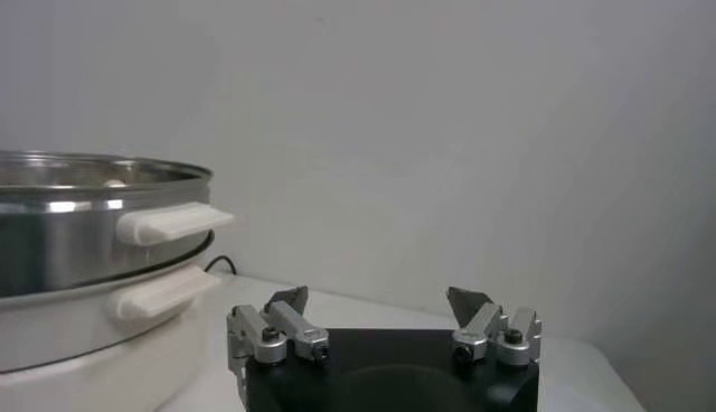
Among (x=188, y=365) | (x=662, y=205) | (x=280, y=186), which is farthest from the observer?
(x=280, y=186)

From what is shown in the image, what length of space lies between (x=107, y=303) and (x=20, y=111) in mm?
761

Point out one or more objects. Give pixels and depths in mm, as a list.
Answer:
- steamer [77,225]: 248 mm

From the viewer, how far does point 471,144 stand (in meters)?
0.541

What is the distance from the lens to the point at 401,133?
572 millimetres

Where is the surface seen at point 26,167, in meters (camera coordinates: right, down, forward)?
(-0.400, -0.048, 0.433)

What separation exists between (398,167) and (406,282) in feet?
0.617

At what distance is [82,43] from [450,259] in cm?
79.4

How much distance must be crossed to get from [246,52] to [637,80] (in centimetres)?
58.8

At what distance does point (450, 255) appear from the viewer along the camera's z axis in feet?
1.886

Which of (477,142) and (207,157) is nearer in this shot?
(477,142)

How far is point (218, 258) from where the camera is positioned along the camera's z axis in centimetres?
69.1

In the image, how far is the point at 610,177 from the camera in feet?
1.631

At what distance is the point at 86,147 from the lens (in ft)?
2.396

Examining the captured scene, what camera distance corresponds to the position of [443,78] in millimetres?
540

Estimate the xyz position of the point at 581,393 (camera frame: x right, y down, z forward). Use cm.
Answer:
(25.5, 21.6, 42.3)

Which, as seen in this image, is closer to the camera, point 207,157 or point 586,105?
point 586,105

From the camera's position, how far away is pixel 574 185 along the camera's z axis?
0.511 metres
